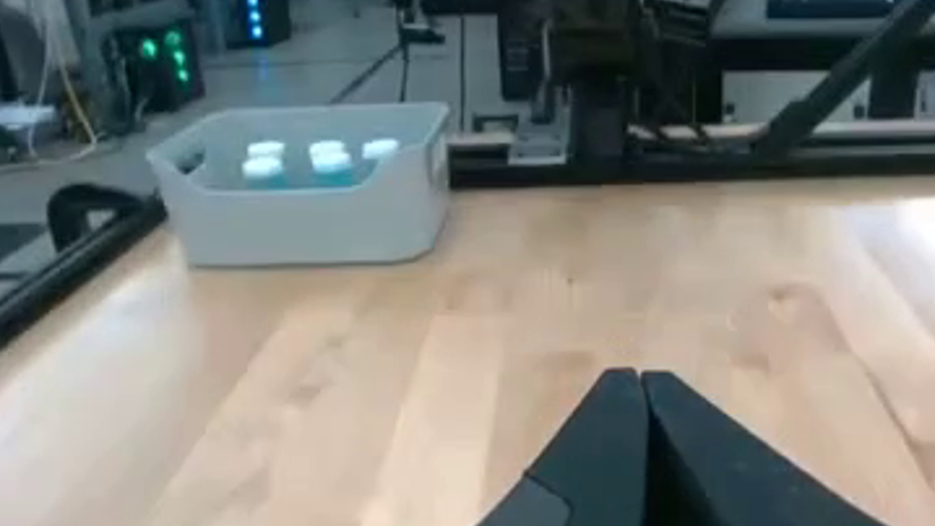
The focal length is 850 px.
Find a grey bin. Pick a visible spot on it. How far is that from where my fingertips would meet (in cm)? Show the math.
Where the fingertips would meet: at (645, 413), depth: about 11.0 cm
Grey bin: at (365, 222), depth: about 56.9 cm
Forward = object depth - fingertip depth = 56.9 - 11.0 = 45.9 cm
Right of the fingertips: about -14.6 cm
Down from the fingertips: about -4.8 cm
Total distance = sqrt(forward^2 + right^2 + down^2) = sqrt(45.9^2 + (-14.6)^2 + (-4.8)^2) = 48.4 cm
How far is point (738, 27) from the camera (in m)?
1.039
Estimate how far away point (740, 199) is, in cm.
67.5
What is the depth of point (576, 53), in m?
0.669
